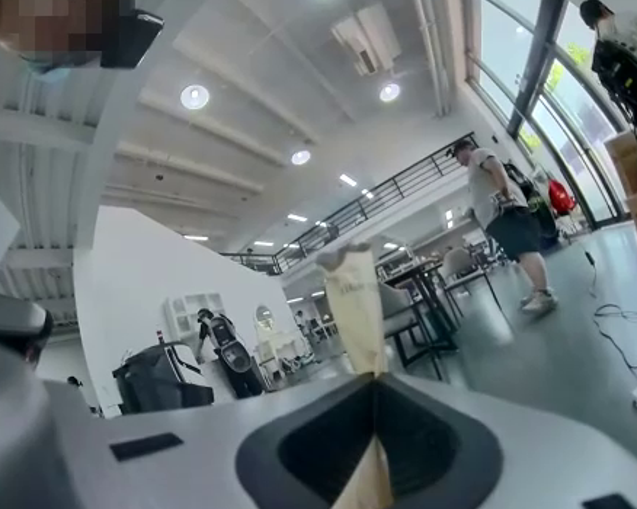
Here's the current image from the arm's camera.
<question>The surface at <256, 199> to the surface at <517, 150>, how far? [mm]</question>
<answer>About 8474mm</answer>
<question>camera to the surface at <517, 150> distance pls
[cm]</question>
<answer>About 319.0cm</answer>
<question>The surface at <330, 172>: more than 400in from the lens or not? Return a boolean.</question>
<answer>False</answer>
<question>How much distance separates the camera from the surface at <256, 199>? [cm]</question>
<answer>About 867.5cm</answer>
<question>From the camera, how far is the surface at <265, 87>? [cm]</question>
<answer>About 493.0cm</answer>
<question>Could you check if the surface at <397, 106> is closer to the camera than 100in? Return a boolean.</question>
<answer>False</answer>
